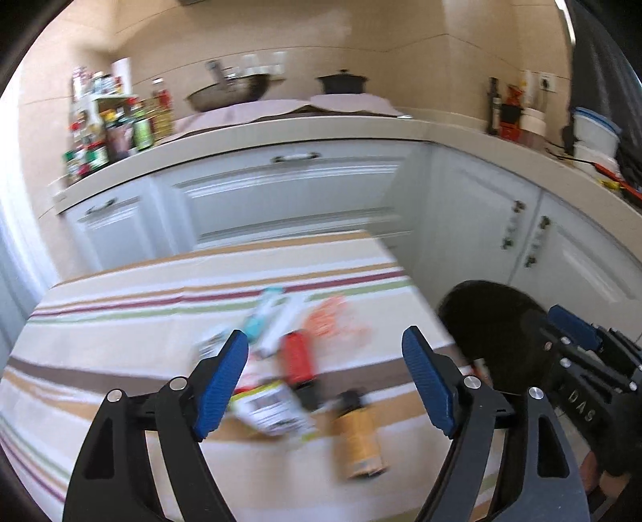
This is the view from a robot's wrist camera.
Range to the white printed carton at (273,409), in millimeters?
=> About 150 mm
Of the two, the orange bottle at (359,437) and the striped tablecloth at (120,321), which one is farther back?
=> The striped tablecloth
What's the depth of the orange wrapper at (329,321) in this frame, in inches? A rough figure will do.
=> About 9 in
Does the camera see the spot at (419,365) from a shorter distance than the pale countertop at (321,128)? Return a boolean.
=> True
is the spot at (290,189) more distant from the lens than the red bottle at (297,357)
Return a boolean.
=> True
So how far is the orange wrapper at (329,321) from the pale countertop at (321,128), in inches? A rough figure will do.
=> About 20 in
